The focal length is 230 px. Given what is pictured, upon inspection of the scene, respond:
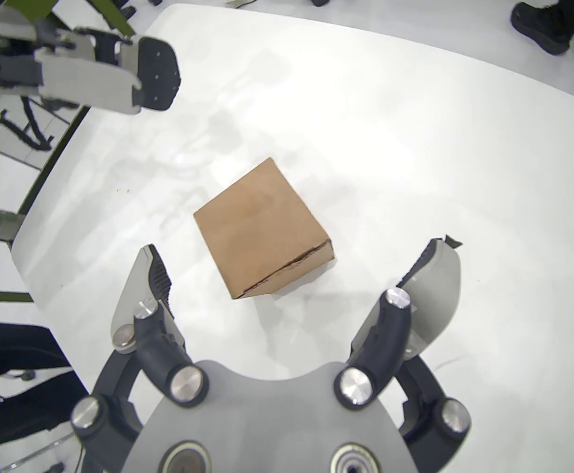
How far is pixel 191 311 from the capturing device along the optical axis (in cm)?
26.4

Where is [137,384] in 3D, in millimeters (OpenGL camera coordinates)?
(-183, -182, -266)

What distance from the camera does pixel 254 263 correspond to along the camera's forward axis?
17.0 centimetres

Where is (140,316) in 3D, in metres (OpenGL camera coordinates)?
(-0.050, -0.027, -0.075)

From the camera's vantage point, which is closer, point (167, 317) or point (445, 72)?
point (167, 317)

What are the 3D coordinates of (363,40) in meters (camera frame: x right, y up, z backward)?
(0.094, 0.241, -0.257)

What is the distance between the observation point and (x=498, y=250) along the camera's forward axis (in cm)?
19.5

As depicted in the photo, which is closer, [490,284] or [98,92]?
[98,92]

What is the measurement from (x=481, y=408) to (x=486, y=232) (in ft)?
0.497

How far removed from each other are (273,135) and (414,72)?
0.174 m

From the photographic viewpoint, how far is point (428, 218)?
0.705 feet

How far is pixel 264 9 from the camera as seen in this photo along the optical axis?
114.4 cm

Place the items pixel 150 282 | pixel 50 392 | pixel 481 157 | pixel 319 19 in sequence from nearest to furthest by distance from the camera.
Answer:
1. pixel 150 282
2. pixel 481 157
3. pixel 50 392
4. pixel 319 19

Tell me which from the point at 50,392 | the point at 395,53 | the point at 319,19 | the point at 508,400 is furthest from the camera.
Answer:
the point at 319,19

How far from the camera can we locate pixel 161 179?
0.309m

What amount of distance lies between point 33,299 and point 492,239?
0.643 metres

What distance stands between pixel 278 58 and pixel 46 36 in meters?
0.252

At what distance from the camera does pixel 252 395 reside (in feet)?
0.199

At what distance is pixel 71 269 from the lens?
33.0 centimetres

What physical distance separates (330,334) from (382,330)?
0.161m

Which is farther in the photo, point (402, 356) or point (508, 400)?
point (508, 400)

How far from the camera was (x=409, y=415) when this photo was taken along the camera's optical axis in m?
0.075

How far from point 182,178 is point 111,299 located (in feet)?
0.635
